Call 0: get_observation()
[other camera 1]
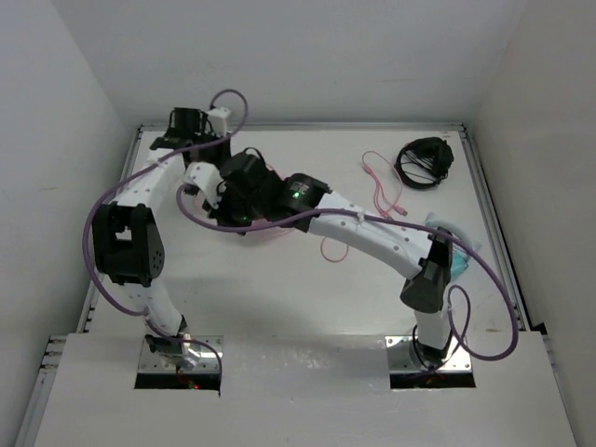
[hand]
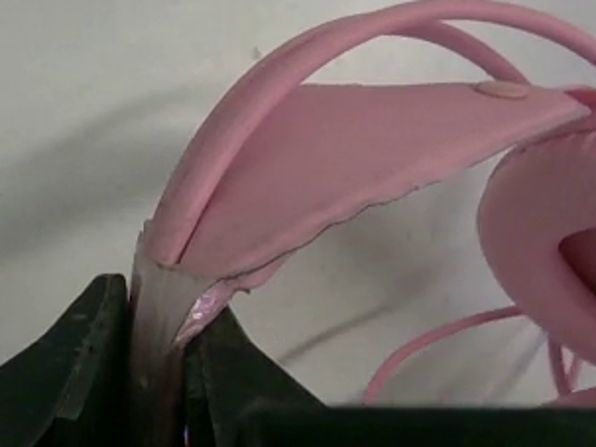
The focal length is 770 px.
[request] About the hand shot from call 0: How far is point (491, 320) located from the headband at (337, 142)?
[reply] 8.7 inches
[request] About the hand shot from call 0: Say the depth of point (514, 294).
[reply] 9.5 inches
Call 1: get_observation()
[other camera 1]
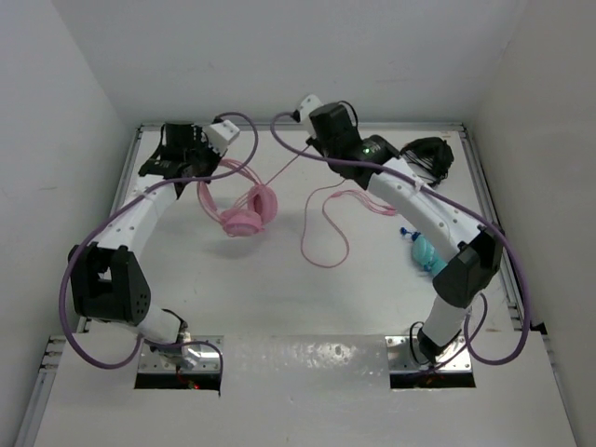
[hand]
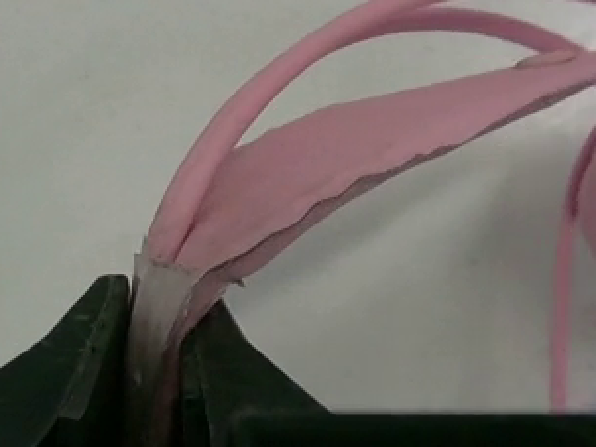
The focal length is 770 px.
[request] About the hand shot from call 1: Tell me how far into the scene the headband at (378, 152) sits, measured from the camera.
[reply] 5.4 inches
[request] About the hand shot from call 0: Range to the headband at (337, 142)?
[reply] 5.4 inches
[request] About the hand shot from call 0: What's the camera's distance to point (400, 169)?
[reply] 5.3 inches
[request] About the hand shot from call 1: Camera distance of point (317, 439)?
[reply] 1.4 inches
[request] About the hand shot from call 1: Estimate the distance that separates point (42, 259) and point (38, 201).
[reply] 1.1 inches
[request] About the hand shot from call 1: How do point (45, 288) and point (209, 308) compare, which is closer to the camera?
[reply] point (209, 308)
